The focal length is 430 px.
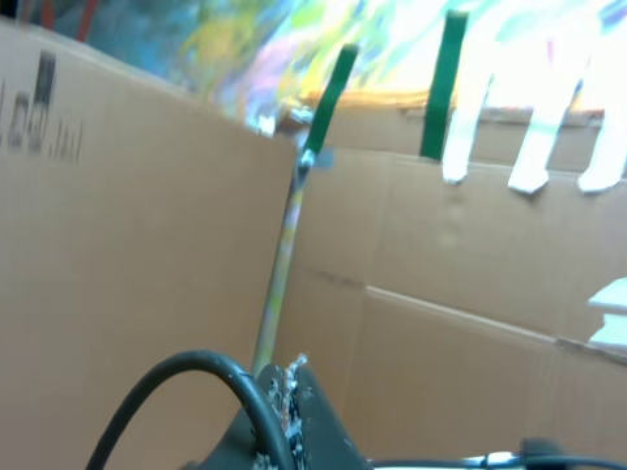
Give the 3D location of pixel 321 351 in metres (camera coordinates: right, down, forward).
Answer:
(0.019, 0.285, 1.039)

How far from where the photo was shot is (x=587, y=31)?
2.638 feet

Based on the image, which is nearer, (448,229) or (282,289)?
(448,229)

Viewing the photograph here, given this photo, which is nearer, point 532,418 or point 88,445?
point 88,445

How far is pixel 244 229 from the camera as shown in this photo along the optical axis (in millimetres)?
918

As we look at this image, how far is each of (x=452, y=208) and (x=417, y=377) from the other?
37.1cm

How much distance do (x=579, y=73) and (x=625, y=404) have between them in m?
0.594

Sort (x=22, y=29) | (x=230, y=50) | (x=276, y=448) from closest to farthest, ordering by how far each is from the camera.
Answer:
1. (x=276, y=448)
2. (x=22, y=29)
3. (x=230, y=50)

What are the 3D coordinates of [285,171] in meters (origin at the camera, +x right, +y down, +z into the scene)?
(-0.067, -0.149, 0.999)

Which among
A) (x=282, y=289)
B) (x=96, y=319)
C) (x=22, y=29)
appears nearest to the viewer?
(x=22, y=29)

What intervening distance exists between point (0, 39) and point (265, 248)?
2.089ft

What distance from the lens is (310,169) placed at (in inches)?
42.10

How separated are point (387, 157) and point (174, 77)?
30.67 inches

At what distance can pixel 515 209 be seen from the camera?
2.779 ft

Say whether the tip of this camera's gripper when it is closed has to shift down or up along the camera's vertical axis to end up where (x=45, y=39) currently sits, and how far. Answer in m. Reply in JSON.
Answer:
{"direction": "up", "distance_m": 0.280}

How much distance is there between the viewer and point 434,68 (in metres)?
0.937

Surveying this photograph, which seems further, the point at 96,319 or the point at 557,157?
the point at 557,157

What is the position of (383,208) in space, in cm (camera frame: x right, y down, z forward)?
(15.8, -6.1, 97.9)

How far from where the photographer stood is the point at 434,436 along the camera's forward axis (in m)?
0.898

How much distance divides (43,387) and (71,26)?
158.5 centimetres

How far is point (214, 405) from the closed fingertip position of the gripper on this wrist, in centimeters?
96.0

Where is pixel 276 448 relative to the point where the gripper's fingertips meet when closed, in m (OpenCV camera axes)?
(0.000, -0.002, -0.031)

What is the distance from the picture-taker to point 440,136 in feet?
3.022

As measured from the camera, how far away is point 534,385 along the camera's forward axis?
0.815 metres

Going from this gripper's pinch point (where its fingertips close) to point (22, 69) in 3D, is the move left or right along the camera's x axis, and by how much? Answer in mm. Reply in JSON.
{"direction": "left", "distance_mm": 352}

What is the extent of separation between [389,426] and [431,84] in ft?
2.488

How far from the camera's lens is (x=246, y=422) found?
6.7cm
